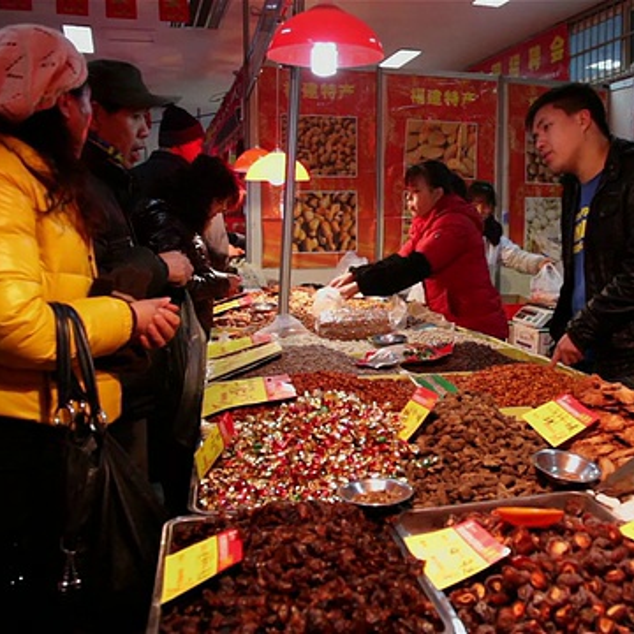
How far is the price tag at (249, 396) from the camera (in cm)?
220.7
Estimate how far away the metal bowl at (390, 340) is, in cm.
336.7
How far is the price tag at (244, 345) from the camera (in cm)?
300.8
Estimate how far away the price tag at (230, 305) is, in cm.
434.8
